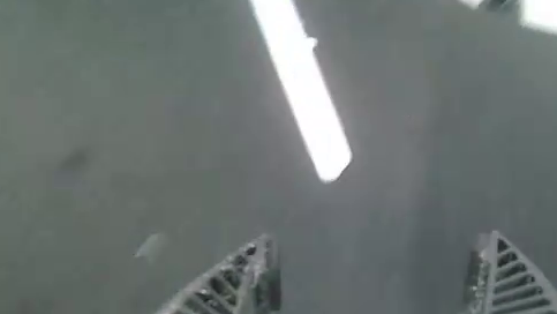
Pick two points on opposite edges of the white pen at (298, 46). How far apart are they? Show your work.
Physical size ~ 2.5 cm
Opposite edges: (270, 57), (315, 40)
Size in the image = sqrt((315 - 270)**2 + (57 - 40)**2) = 48 px
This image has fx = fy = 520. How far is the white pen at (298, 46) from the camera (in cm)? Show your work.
Distance from the camera = focal length * physical size / size in the image = 520 * 2.5 / 48 = 27.1 cm
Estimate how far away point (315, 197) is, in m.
0.247
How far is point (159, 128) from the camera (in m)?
0.244
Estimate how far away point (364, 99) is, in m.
0.266
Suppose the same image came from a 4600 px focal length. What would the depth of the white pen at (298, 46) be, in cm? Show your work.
Distance from the camera = focal length * physical size / size in the image = 4600 * 2.5 / 48 = 239.6 cm
